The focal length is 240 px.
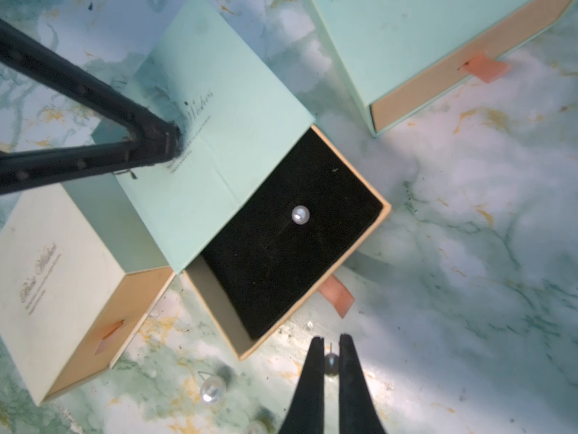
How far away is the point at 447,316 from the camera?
104 mm

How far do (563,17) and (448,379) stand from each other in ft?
0.528

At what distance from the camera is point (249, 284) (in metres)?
0.120

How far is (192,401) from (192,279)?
88 millimetres

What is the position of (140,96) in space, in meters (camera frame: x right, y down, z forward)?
(-0.075, -0.058, 0.135)

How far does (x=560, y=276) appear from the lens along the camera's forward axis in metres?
0.088

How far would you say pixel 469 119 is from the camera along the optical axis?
0.104 meters

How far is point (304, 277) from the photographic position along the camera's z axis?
108 mm

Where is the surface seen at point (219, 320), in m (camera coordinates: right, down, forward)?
(-0.030, 0.043, 0.113)

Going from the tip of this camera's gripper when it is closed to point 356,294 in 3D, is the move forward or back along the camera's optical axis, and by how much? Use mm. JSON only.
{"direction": "forward", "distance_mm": 25}

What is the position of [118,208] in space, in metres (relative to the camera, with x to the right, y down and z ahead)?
(-0.103, -0.005, 0.165)

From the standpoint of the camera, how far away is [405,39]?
84 mm

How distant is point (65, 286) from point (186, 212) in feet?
0.285

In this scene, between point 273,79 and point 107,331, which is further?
point 107,331

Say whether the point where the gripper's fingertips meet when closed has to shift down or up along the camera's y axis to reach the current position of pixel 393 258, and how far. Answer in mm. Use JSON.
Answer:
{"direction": "up", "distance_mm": 30}

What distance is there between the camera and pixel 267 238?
0.387ft

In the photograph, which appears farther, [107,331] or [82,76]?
[107,331]

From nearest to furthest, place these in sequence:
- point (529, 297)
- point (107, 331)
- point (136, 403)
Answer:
1. point (529, 297)
2. point (107, 331)
3. point (136, 403)

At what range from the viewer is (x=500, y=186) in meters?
0.098

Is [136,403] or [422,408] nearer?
[422,408]

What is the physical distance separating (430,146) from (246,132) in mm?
87

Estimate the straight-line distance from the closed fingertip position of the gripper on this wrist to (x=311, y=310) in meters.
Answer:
0.034

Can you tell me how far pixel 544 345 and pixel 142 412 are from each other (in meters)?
0.226

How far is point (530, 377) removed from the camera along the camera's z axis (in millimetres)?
91

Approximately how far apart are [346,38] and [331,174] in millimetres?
51

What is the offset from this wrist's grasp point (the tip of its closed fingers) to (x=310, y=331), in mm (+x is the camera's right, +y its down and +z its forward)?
(-1, 7, 34)

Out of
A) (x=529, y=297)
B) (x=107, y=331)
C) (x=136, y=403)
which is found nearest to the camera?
(x=529, y=297)
